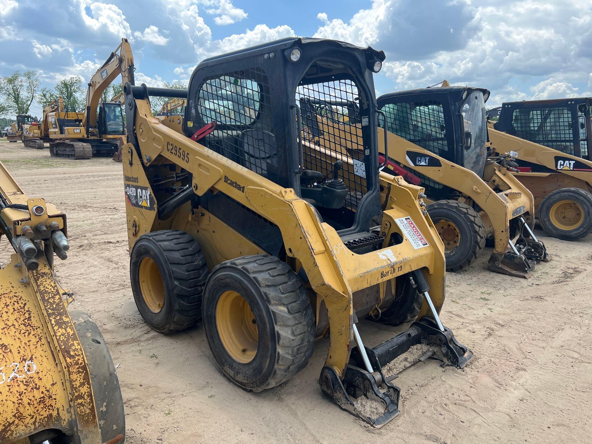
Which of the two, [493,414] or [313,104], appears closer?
[493,414]

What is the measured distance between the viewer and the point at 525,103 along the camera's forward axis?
344 inches

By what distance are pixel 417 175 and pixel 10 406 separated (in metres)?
5.96

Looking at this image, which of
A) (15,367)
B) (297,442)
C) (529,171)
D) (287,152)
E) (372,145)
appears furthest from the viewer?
(529,171)

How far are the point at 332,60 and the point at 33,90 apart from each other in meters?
63.9

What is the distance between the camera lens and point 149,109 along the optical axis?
4375mm

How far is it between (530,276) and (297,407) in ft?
14.1

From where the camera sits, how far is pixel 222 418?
2793 millimetres

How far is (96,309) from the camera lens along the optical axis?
14.9 feet

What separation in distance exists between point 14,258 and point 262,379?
1634mm

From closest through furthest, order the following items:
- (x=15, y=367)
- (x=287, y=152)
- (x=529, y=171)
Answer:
(x=15, y=367)
(x=287, y=152)
(x=529, y=171)

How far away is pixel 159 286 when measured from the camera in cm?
423

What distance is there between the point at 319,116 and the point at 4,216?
263cm

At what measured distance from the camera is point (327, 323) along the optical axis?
10.5 ft

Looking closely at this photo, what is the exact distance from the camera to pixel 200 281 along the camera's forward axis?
3752 millimetres

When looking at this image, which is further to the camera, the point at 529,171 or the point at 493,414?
the point at 529,171

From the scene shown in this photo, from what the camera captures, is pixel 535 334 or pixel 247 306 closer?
pixel 247 306

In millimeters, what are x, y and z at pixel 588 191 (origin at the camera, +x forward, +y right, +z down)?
(8023, 5477, -573)

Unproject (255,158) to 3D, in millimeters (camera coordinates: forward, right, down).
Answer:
(3557, -340, -526)

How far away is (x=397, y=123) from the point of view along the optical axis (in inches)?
267

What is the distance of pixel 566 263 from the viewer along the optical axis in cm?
629

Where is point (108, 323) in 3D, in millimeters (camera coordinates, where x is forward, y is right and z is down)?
(4211, -1843, 995)

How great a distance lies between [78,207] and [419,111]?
25.9ft
